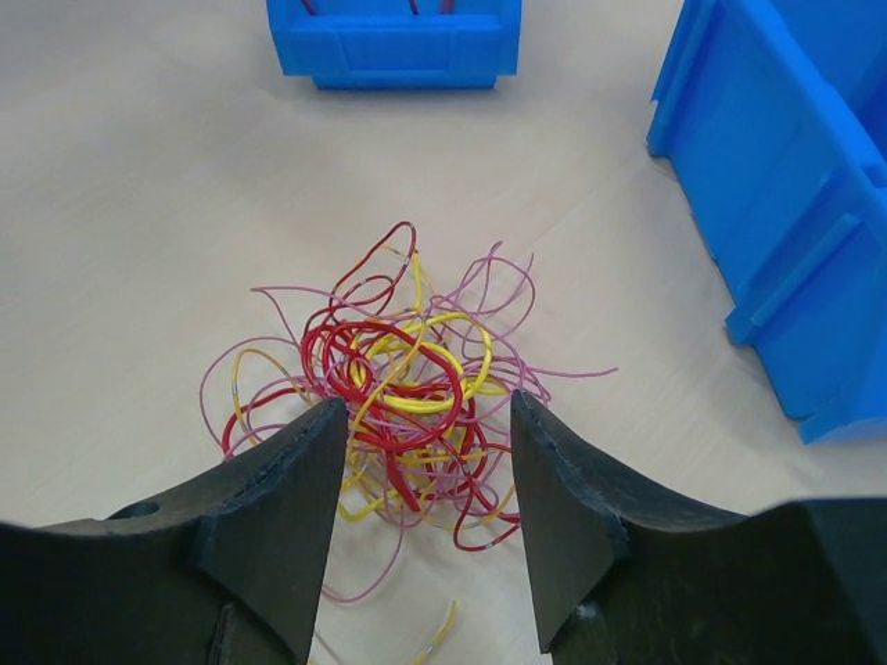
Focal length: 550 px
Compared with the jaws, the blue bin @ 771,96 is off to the right.
